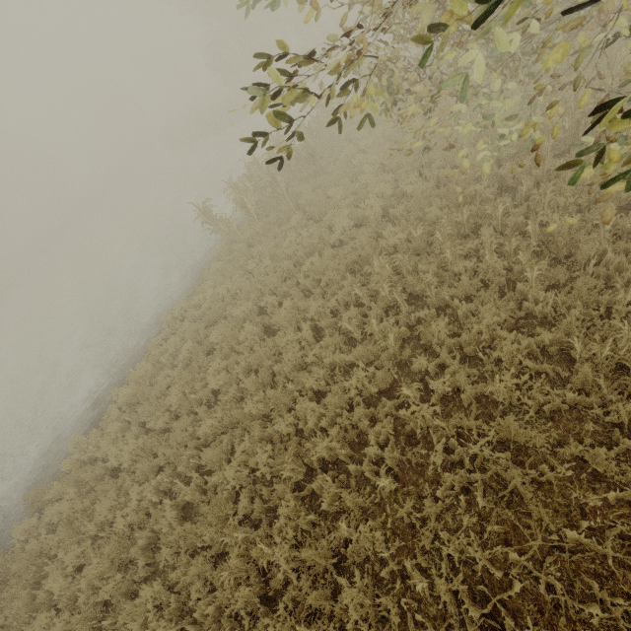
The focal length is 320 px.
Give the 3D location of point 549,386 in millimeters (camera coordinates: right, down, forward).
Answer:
(3198, 976, 4309)

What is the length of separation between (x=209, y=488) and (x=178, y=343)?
4.85 m

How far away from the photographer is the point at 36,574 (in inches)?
279

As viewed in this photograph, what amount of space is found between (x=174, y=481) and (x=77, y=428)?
6524mm

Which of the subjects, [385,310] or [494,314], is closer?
[494,314]

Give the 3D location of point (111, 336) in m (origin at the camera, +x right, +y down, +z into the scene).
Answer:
(-9.06, 0.94, 14.04)

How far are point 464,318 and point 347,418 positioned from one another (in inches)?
111

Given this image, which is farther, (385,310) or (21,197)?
(21,197)

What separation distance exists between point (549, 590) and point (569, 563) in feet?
1.21

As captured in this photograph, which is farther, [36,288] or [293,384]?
[36,288]

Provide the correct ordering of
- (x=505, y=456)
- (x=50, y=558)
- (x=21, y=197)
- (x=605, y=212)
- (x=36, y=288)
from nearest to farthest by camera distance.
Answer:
(x=605, y=212)
(x=505, y=456)
(x=50, y=558)
(x=36, y=288)
(x=21, y=197)

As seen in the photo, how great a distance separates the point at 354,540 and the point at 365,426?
166 centimetres

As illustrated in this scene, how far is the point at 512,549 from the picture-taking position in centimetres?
350

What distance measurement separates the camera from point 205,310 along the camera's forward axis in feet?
34.3

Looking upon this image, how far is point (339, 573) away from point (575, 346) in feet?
15.3

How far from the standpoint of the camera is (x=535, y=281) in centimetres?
551

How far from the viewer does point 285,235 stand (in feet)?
36.6

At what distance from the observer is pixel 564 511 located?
151 inches

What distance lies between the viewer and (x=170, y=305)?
1283cm

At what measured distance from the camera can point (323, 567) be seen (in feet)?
15.1

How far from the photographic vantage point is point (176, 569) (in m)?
5.84

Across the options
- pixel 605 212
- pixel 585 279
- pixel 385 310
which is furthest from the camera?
pixel 385 310
